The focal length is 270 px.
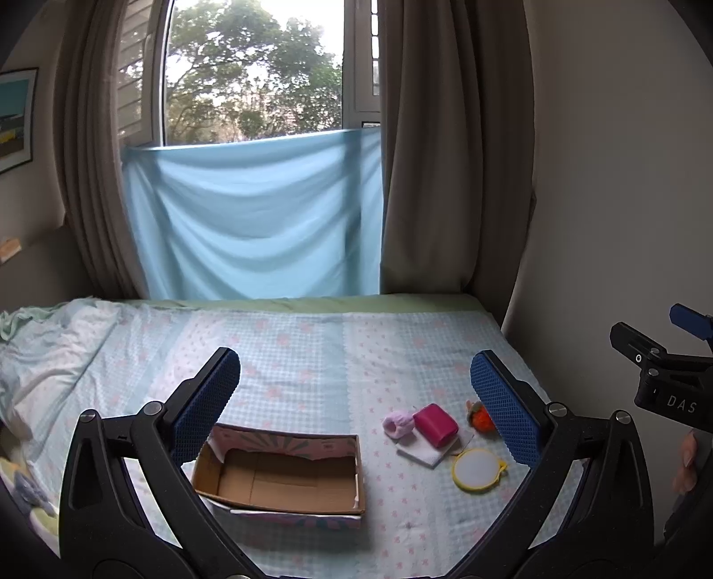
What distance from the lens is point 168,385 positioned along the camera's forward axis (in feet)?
2.055

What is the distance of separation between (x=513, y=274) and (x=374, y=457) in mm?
870

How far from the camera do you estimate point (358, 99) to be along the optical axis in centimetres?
94.2

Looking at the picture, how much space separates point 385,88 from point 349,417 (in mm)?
979

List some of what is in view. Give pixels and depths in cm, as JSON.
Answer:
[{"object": "open cardboard box", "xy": [281, 479], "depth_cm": 44.1}, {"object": "blue cloth", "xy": [254, 218], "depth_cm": 111.6}, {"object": "bed", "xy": [312, 348], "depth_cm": 81.6}]

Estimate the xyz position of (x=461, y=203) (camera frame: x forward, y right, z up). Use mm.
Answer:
(881, 363, 239)

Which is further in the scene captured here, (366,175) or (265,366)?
(366,175)

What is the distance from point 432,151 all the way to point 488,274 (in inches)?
21.15

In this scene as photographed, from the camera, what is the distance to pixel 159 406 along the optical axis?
6.4 centimetres

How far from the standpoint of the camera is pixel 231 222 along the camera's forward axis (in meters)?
1.114

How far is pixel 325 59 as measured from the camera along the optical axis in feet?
2.869

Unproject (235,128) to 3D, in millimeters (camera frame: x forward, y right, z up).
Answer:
(965, -516, 610)

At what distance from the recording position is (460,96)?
701 millimetres

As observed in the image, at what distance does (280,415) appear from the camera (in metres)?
0.598

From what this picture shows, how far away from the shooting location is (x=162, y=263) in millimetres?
1174

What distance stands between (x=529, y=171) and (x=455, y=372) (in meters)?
0.751

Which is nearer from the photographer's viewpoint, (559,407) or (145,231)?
(559,407)

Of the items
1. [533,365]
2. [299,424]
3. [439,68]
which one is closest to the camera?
[299,424]
